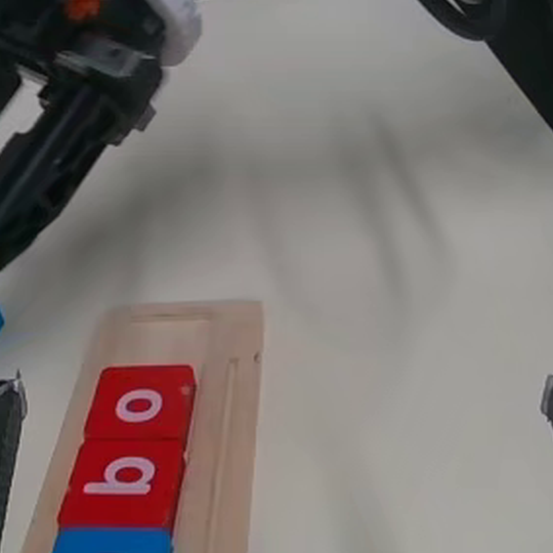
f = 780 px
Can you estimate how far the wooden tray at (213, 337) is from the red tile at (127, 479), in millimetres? The segment joining the red tile at (127, 479) and the wooden tray at (213, 337) has a length of 76 millimetres.
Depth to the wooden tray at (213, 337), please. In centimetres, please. The z-distance from the camera to the wooden tray at (213, 337) is 29.2 centimetres.
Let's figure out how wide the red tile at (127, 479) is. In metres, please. To fit around the red tile at (127, 479), the fingers should spread 0.033 metres.
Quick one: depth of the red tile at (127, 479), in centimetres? Measured from the camera, the red tile at (127, 479) is 23.4 centimetres away.
